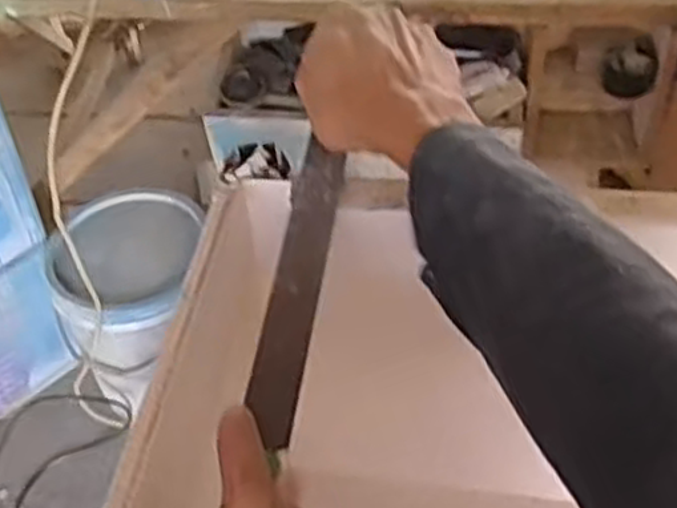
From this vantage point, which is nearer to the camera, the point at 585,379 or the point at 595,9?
the point at 585,379

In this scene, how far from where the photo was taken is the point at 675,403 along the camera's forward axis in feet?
1.03

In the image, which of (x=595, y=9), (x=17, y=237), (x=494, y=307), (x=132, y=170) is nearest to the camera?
(x=494, y=307)

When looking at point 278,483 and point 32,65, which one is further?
point 32,65

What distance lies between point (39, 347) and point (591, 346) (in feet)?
4.91

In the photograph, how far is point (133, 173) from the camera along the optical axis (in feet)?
7.08

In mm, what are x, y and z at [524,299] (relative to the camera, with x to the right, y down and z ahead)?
(74, 18, 372)

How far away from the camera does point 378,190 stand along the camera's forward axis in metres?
0.49

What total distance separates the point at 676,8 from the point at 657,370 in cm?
99.3

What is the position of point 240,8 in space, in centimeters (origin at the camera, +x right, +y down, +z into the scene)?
(-13.7, -34.3, 126.0)

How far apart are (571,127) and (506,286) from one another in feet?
3.52

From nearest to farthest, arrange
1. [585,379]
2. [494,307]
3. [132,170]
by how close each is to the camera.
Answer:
1. [585,379]
2. [494,307]
3. [132,170]

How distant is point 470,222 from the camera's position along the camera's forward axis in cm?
40.6

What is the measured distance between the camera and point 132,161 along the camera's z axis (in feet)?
7.08

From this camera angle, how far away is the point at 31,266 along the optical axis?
1585mm

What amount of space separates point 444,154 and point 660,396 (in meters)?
0.15

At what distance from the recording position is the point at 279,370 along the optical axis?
1.383 feet

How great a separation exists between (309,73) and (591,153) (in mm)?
983

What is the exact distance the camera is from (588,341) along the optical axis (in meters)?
0.35

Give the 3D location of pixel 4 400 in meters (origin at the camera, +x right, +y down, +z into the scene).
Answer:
(-0.640, 0.282, 1.729)

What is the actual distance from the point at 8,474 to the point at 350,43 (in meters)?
1.42

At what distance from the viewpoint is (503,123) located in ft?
4.35
